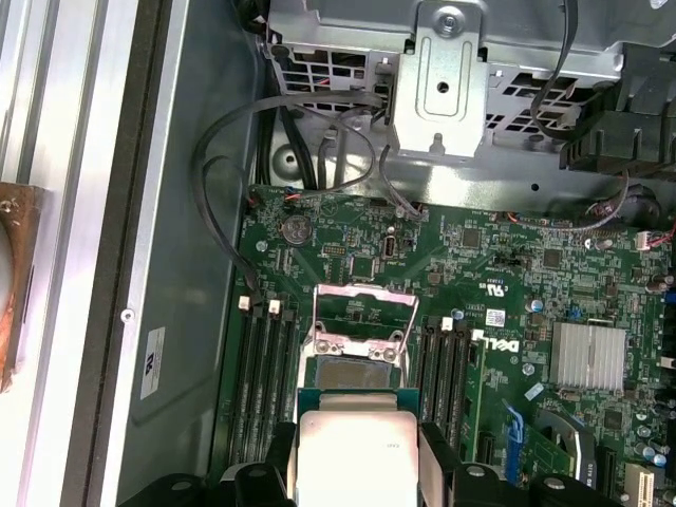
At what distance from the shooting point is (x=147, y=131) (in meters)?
0.150

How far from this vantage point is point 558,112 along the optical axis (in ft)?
0.875

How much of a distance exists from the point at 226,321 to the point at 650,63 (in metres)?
0.295

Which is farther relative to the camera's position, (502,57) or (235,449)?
(235,449)

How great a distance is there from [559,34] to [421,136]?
93mm

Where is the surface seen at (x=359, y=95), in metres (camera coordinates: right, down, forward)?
(0.011, -0.087, 0.221)

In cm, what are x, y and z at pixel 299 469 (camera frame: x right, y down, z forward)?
(-1.3, 7.2, 14.1)

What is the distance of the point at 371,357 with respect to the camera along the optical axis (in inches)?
11.25

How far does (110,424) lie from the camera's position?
143mm

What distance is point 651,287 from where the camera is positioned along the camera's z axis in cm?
28.7

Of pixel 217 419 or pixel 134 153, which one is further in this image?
pixel 217 419

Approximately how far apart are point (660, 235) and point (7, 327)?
47.8cm

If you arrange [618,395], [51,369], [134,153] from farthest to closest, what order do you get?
[51,369]
[618,395]
[134,153]

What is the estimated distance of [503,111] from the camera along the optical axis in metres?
0.276

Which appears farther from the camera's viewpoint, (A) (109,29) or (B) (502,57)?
(A) (109,29)

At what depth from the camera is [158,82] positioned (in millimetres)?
152

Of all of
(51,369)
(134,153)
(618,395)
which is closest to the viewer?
(134,153)

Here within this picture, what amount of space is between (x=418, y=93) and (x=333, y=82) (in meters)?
0.070

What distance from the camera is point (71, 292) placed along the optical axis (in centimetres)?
32.0

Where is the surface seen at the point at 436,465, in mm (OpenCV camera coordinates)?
(28, 58, 117)

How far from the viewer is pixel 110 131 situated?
0.328m

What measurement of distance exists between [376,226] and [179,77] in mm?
173

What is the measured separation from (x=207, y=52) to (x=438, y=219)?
7.12 inches
